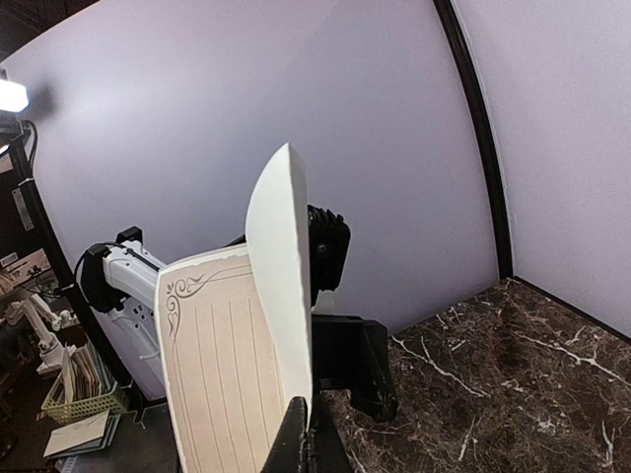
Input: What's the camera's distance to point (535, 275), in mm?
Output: 690 mm
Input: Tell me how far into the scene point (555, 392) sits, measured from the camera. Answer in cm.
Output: 40.2 cm
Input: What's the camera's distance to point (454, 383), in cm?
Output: 52.7 cm
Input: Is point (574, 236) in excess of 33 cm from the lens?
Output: yes
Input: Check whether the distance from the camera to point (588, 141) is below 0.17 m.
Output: no
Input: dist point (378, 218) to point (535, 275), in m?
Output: 0.427 m
